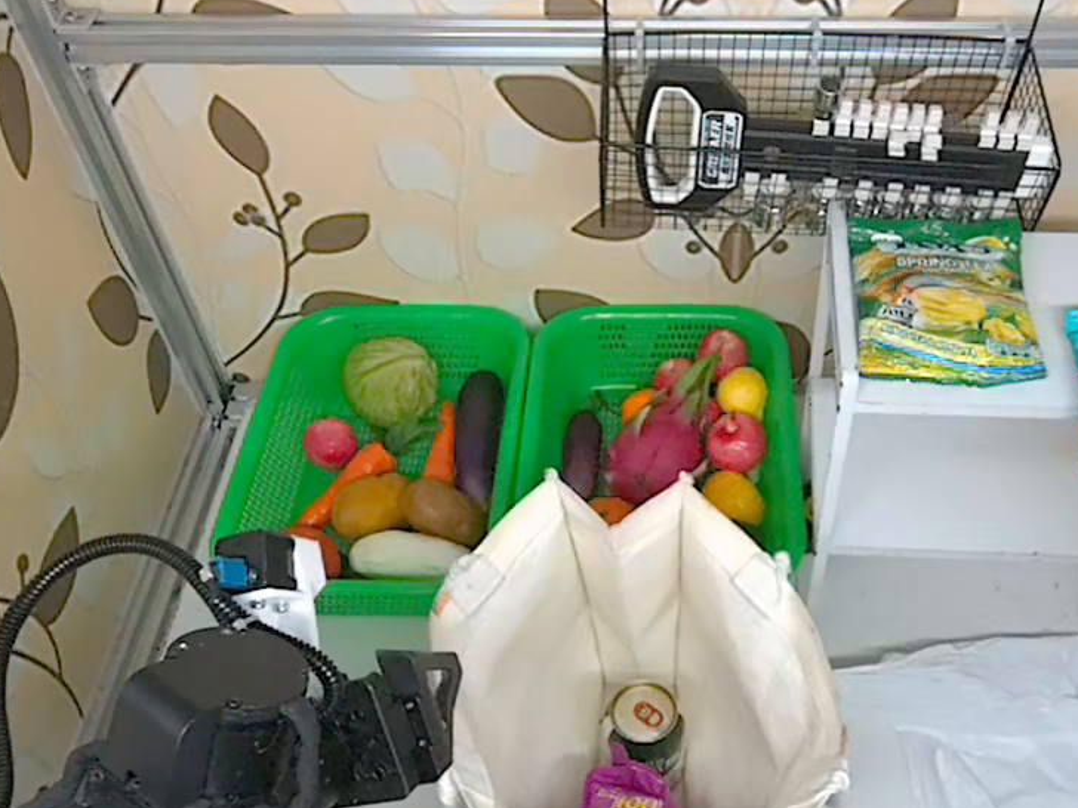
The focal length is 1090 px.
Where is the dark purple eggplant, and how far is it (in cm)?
(480, 401), 116.0 cm
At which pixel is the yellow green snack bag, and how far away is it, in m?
(941, 301), 0.777 m
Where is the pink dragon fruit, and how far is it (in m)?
(668, 444), 1.070 m
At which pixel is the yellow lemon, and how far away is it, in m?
(741, 391), 1.123 m
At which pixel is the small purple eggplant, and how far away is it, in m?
(582, 437), 1.146 m
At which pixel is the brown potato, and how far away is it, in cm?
(437, 511), 103.5 cm
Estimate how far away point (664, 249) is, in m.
1.120
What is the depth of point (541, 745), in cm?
86.8
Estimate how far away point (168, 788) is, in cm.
41.0
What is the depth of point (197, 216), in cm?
109.0
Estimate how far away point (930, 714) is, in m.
0.931
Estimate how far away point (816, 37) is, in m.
0.908
